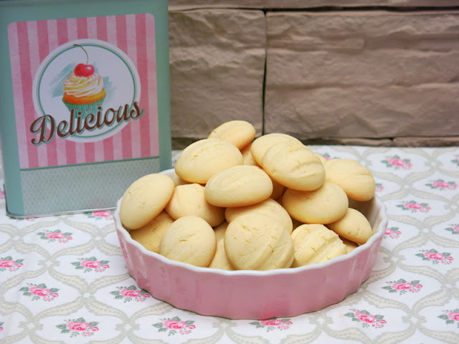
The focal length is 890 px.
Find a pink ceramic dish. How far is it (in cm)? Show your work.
Location: (254, 284)
Endpoints: (138, 284), (371, 271)
Span in pixels = √((371 − 138)² + (284 − 271)²) = 233 px
Physical span ≈ 13.2 cm
Depth = focal length × physical span / span in pixels = 890 × 13.2 / 233 = 50.4 cm
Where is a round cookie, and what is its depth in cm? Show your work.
Location: (206, 160)
Endpoints: (175, 170), (238, 149)
Span in pixels = √((238 − 175)² + (170 − 149)²) = 66 px
Physical span ≈ 4.1 cm
Depth = focal length × physical span / span in pixels = 890 × 4.1 / 66 = 55.3 cm
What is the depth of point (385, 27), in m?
0.710
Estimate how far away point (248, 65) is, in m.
0.716
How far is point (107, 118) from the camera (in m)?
0.605
